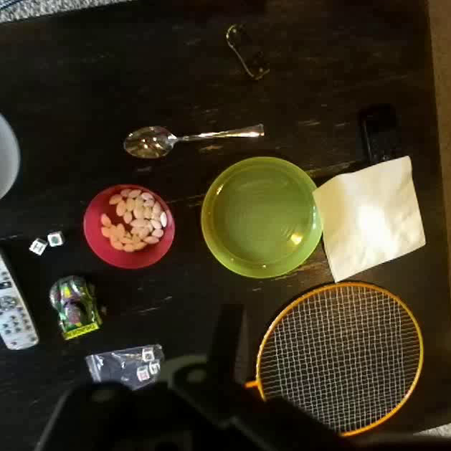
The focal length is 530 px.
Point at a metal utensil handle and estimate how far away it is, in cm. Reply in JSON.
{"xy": [253, 131], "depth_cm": 76.1}
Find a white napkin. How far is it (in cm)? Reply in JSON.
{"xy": [364, 199], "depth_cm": 81.5}
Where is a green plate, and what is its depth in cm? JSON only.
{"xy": [259, 214], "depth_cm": 80.5}
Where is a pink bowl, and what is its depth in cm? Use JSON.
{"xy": [141, 259], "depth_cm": 77.3}
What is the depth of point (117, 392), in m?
0.108
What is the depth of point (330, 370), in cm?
90.4
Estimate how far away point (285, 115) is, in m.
0.764
